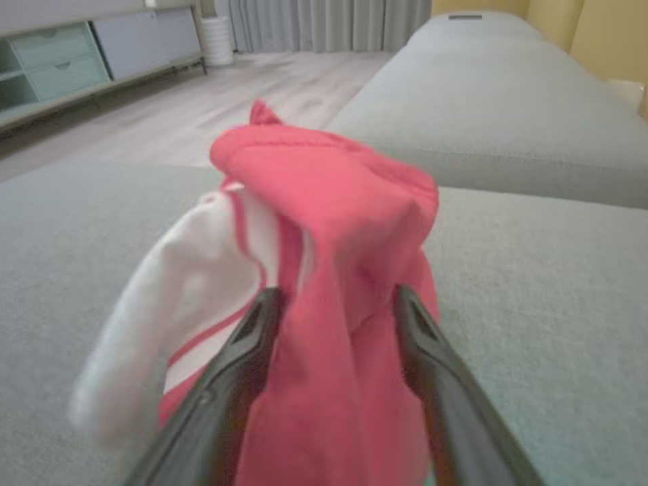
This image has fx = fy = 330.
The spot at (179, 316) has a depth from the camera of 0.13 m.
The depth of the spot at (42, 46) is 1.70 m.
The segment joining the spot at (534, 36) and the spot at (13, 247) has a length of 1.61 m.
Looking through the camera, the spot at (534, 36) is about 1.24 m away.
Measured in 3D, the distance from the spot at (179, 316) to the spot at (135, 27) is 2.71 m.
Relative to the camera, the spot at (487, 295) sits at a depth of 0.19 m.
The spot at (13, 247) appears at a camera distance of 0.28 m.
